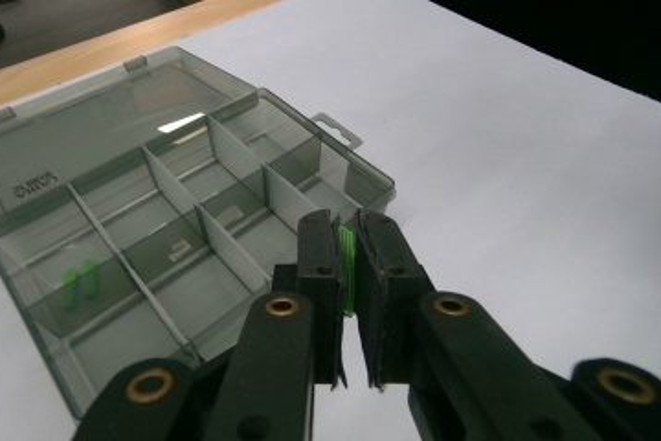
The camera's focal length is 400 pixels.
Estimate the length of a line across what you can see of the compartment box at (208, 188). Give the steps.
True size ≈ 20.0 cm
Edges: (3, 278), (330, 136)
Size in pixels = √((330 - 3)² + (278 - 136)²) = 357 px
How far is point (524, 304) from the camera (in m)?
0.238
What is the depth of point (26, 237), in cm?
23.5
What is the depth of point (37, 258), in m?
0.244
